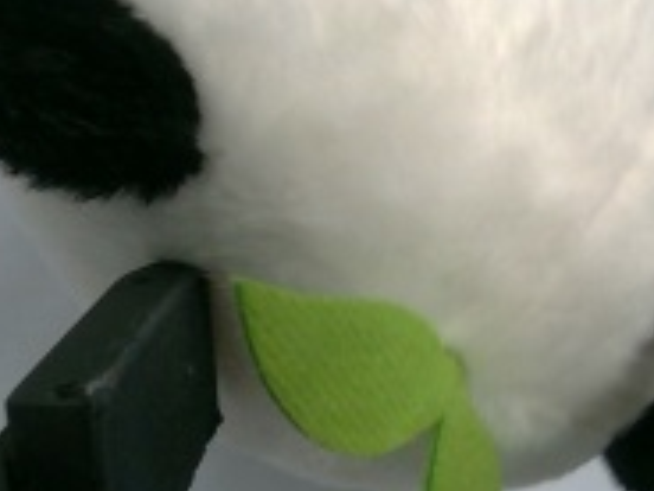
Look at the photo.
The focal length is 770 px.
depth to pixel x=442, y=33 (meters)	0.094
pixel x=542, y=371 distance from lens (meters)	0.113
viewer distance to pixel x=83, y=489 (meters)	0.069
